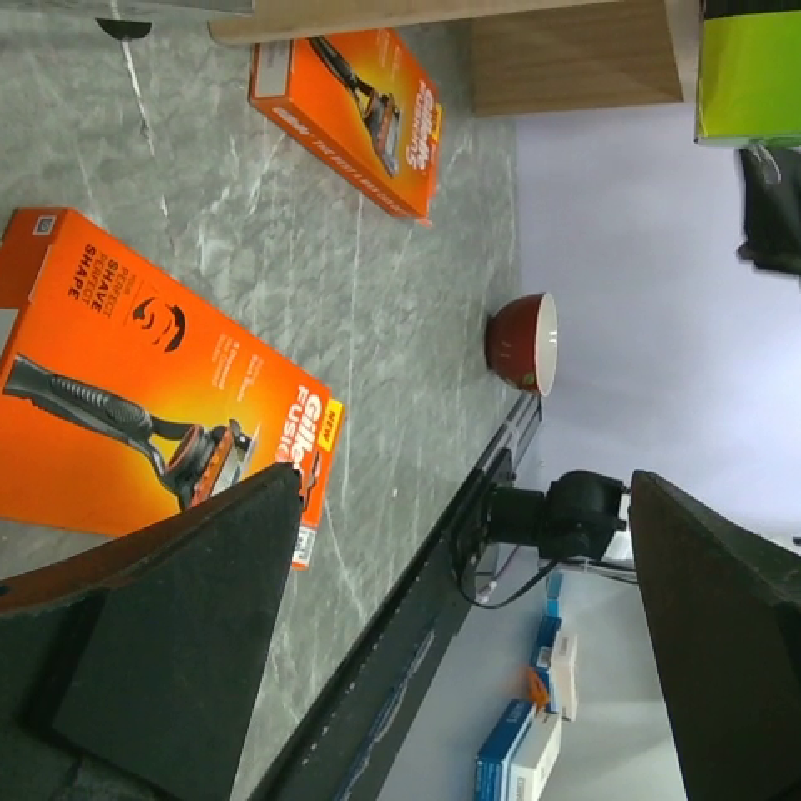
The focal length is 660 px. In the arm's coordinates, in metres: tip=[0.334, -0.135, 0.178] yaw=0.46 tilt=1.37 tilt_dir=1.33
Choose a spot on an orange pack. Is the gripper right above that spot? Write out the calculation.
Orange pack: pixel (352, 95)
Going straight down, the gripper lands at: (6, 454)
Error right in the image ≈ 0.197 m
Error up in the image ≈ 0.188 m
Image right, in the arm's axes = (cos(yaw), sin(yaw)) = (cos(0.46), sin(0.46)) = (0.896, 0.444)
Image up, in the arm's axes = (-sin(yaw), cos(yaw)) = (-0.444, 0.896)
Move = error right × image right + error up × image up = 0.197 × (0.896, 0.444) + 0.188 × (-0.444, 0.896) = (0.093, 0.256) m
Goal = tip + move = (0.334, -0.135) + (0.093, 0.256) = (0.427, 0.121) m
Distance to move = √(0.093² + 0.256²) = 0.272 m
Lined up (within 0.02 m)? 0.272 ≥ 0.02, so no
